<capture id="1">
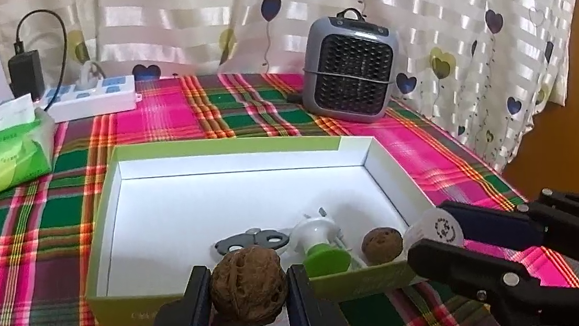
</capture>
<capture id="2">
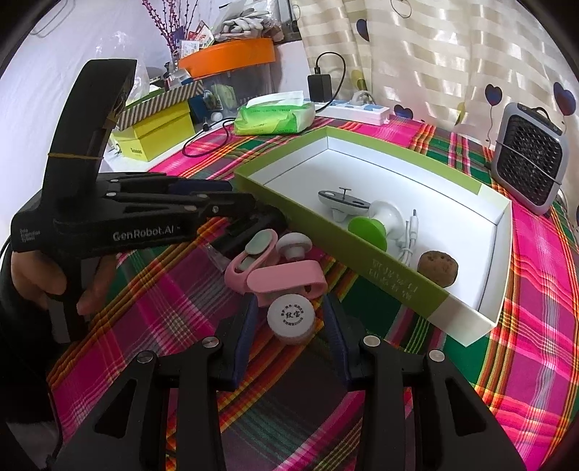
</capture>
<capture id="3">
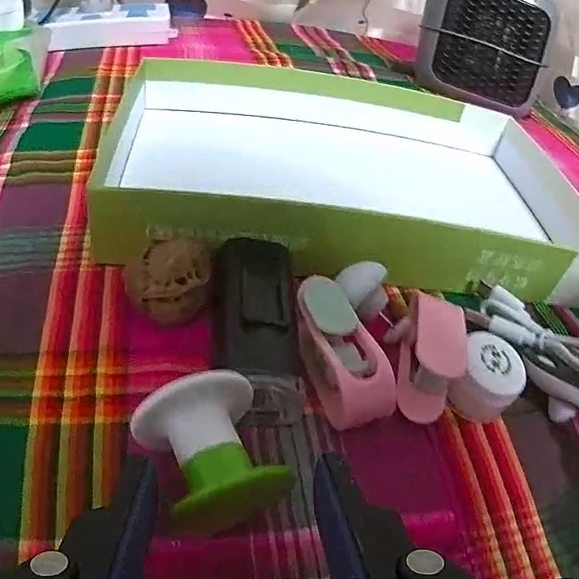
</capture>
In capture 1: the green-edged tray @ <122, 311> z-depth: 15 centimeters
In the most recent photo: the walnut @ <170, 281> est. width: 3 centimeters
